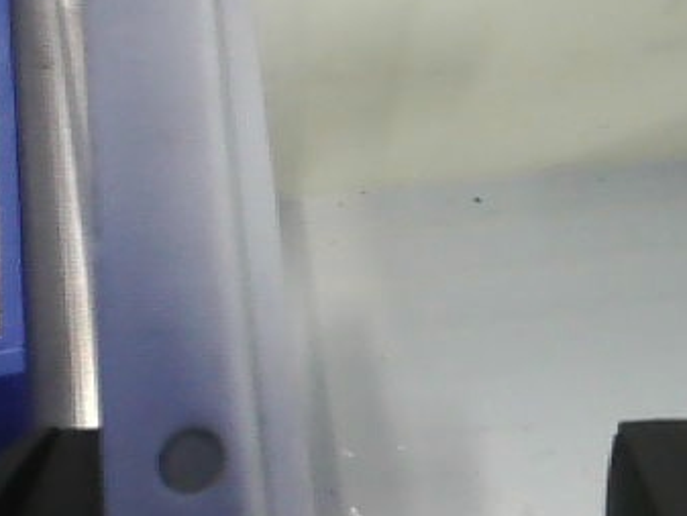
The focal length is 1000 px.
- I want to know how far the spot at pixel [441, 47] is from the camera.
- about 26.0 cm
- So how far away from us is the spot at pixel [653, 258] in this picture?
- about 34.6 cm
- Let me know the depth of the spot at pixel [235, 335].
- about 7.5 cm
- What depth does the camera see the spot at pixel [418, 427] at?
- about 32.0 cm
